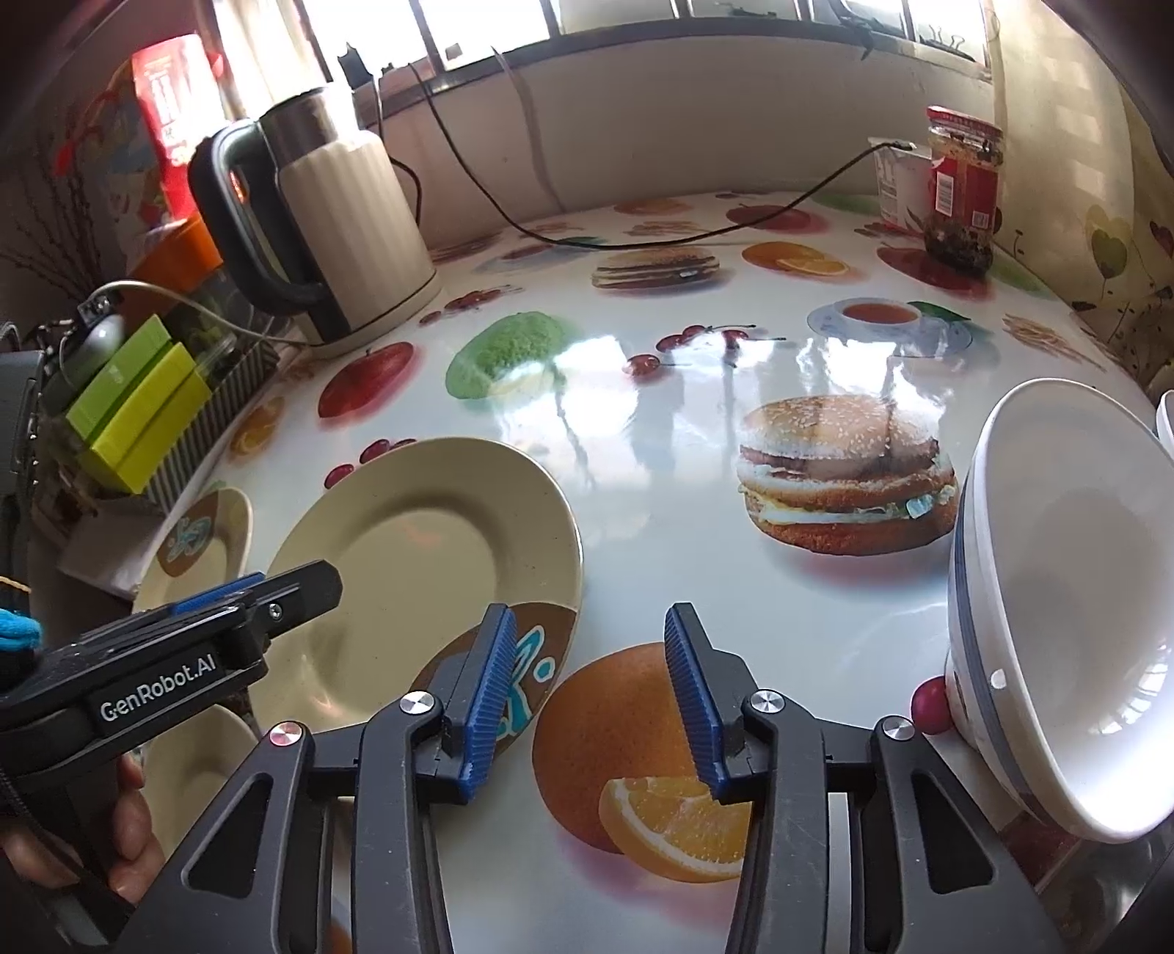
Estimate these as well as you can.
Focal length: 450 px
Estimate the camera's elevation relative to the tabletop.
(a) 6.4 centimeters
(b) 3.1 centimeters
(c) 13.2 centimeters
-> (c)
